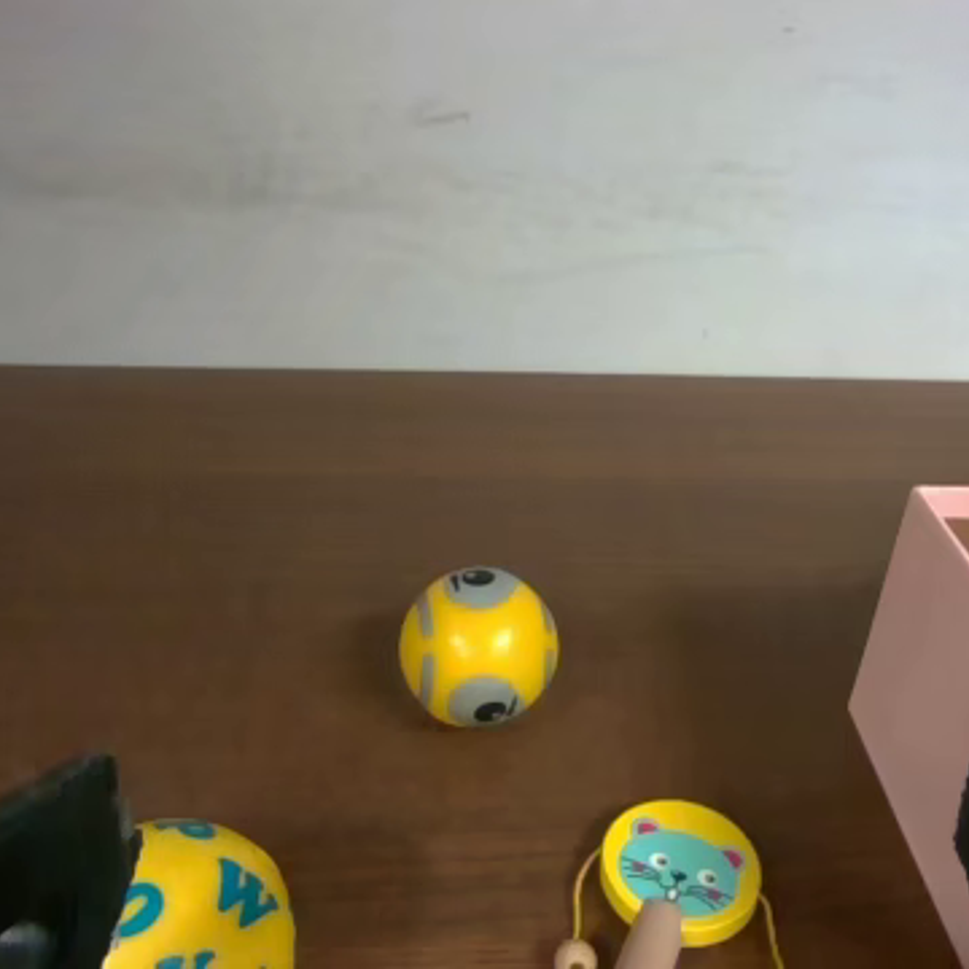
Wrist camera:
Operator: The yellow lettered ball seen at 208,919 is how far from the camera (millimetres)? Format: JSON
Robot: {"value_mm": 206}
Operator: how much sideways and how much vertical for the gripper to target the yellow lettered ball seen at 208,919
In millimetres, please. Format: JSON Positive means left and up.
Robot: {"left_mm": 82, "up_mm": -111}
